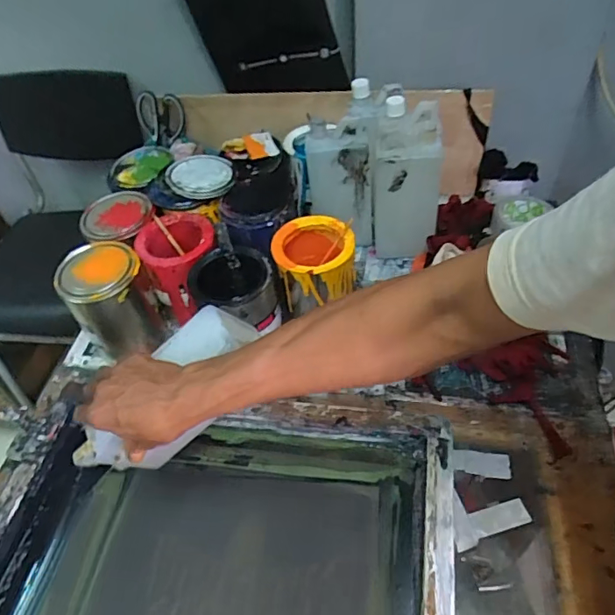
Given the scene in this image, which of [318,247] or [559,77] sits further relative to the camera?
[559,77]

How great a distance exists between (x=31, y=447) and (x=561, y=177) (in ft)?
2.910

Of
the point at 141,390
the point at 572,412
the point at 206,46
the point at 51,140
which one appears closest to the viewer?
the point at 141,390

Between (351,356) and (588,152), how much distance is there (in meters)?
0.659

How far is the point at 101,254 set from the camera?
671mm

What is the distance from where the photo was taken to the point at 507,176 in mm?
840

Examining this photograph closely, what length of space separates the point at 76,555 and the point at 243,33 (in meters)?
0.785

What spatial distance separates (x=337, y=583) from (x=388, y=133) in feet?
1.819

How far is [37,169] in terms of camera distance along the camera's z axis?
1079 mm

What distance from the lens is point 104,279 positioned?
0.643 metres

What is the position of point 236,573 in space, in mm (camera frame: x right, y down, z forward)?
(-71, 268, 503)

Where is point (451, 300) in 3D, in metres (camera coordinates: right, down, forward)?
(0.110, -0.006, 0.380)

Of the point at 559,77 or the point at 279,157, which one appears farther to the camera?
the point at 559,77

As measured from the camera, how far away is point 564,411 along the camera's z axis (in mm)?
614

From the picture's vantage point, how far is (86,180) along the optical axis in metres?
1.104

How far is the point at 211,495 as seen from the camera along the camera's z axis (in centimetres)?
56.5

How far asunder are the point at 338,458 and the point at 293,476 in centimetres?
5.7

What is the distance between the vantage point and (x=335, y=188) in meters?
0.783

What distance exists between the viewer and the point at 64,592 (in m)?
0.533

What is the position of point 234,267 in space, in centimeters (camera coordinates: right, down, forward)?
(-9.7, -5.3, 66.1)

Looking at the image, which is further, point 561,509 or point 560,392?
point 560,392

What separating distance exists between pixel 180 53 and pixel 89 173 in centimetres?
33.0

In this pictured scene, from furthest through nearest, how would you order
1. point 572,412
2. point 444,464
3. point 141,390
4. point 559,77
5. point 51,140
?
point 559,77
point 51,140
point 572,412
point 444,464
point 141,390
